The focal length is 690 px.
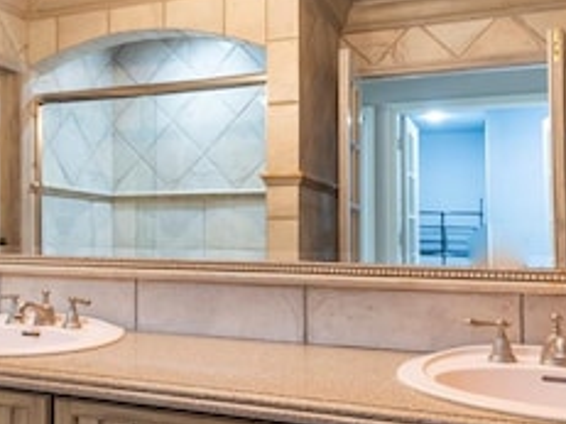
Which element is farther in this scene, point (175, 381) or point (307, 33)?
point (307, 33)

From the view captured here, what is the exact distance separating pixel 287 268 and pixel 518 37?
77 cm

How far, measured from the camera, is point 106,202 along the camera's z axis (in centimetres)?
205

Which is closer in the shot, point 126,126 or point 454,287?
point 454,287

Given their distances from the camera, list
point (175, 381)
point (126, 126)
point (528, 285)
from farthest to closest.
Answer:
1. point (126, 126)
2. point (528, 285)
3. point (175, 381)

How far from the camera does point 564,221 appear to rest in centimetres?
168

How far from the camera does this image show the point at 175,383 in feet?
4.24

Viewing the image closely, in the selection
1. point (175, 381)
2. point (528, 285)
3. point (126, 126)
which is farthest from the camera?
point (126, 126)

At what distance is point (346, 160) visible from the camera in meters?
1.83

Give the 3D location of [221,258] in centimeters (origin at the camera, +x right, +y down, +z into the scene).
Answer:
(-18, 13, 192)

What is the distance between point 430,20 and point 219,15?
57cm

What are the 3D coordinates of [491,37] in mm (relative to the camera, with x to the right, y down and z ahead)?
(477, -403, 1763)

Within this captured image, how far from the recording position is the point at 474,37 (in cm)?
177

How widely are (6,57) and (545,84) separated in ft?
5.22

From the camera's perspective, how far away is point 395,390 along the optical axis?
1275 mm

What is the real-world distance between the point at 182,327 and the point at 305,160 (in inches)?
22.8

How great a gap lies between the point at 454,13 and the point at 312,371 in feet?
3.09

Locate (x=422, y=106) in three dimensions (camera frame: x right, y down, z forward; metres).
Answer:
(0.33, -0.25, 1.79)

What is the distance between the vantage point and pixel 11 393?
1382 mm

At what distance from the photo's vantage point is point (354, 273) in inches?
70.5

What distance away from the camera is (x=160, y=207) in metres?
1.99

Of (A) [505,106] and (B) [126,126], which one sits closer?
(A) [505,106]

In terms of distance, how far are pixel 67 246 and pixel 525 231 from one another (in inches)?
51.0
